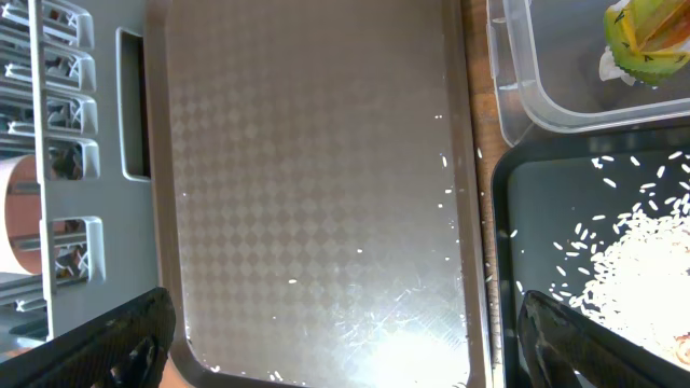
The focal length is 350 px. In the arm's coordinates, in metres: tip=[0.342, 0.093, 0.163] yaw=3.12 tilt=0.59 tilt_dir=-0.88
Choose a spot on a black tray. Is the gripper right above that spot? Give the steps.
Black tray: pixel (552, 193)
Where the gripper would land: (437, 242)
Error right in the picture ≈ 0.071 m
Error up in the picture ≈ 0.036 m
Picture right, in the arm's axes = (cos(yaw), sin(yaw)) = (cos(3.12), sin(3.12)) = (-1.000, 0.022)
Picture up, in the arm's axes = (-sin(yaw), cos(yaw)) = (-0.022, -1.000)
Move = error right × picture right + error up × picture up = 0.071 × (-1.000, 0.022) + 0.036 × (-0.022, -1.000) = (-0.072, -0.034) m
New position = tip + move = (0.342, 0.093) + (-0.072, -0.034) = (0.270, 0.059) m
Length of the move = √((-0.072)² + (-0.034)²) = 0.080 m
Lined up (within 0.02 m)? 0.080 ≥ 0.02, so no
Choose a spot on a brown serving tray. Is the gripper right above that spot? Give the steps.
Brown serving tray: pixel (307, 102)
Where the gripper would land: (437, 242)
Error right in the picture ≈ -0.105 m
Error up in the picture ≈ 0.110 m
Picture right, in the arm's axes = (cos(yaw), sin(yaw)) = (cos(3.12), sin(3.12)) = (-1.000, 0.022)
Picture up, in the arm's axes = (-sin(yaw), cos(yaw)) = (-0.022, -1.000)
Move = error right × picture right + error up × picture up = -0.105 × (-1.000, 0.022) + 0.110 × (-0.022, -1.000) = (0.103, -0.112) m
New position = tip + move = (0.342, 0.093) + (0.103, -0.112) = (0.445, -0.019) m
Length of the move = √(0.103² + (-0.112)²) = 0.152 m
Lined up (within 0.02 m)? 0.152 ≥ 0.02, so no
